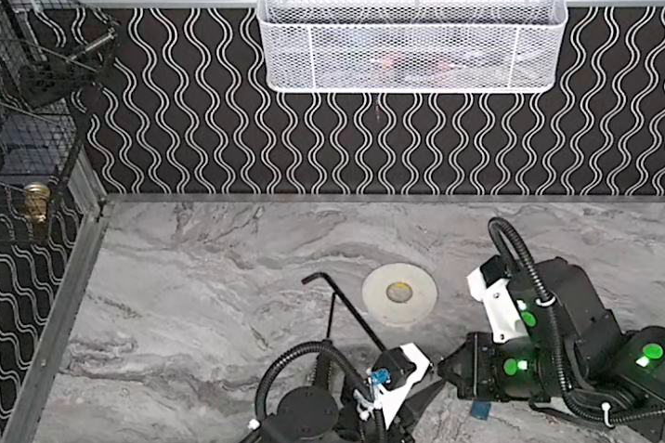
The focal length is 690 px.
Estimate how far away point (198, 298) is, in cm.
110.3
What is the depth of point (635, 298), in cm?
109.9
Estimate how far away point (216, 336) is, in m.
1.044
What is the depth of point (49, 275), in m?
1.128
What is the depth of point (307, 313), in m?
1.069
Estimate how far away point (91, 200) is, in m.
1.231
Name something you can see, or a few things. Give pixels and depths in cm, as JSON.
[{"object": "white wire basket", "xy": [446, 35], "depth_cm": 61.7}, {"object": "black hex key", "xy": [320, 275], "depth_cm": 111.7}, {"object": "white tape roll", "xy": [400, 295], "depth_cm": 108.8}, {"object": "brass padlock in basket", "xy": [35, 192], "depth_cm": 82.5}]
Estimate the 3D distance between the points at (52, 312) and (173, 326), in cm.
23.6
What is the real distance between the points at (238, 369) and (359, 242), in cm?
29.9
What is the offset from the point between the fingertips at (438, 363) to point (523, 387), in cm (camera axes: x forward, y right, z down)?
-12.0, 7.0, 0.7
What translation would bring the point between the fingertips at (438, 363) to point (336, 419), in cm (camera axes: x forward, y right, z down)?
-13.4, -10.3, 3.3
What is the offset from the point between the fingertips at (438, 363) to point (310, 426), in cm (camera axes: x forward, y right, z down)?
-14.1, -12.6, 3.9
